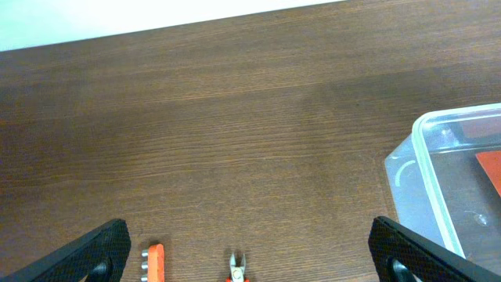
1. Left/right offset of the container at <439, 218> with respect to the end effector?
Right 0.143 meters.
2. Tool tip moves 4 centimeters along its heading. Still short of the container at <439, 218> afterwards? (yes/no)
Yes.
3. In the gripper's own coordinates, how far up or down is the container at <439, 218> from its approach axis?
Down 0.063 meters.
